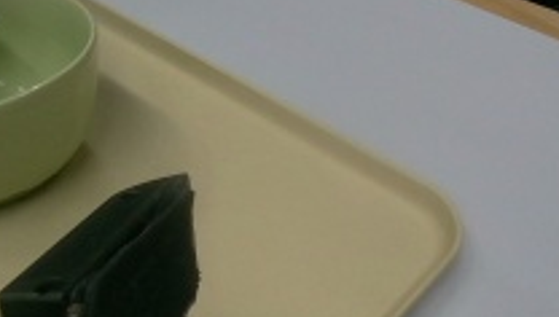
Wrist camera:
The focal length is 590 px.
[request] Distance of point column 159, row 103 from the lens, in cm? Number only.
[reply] 33.4
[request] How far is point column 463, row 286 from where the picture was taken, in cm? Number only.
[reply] 24.1
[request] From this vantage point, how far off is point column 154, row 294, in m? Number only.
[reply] 0.081
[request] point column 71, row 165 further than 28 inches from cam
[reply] Nope
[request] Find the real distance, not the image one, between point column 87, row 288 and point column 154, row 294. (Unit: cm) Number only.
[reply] 1.4
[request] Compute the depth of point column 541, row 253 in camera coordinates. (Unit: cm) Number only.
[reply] 25.5
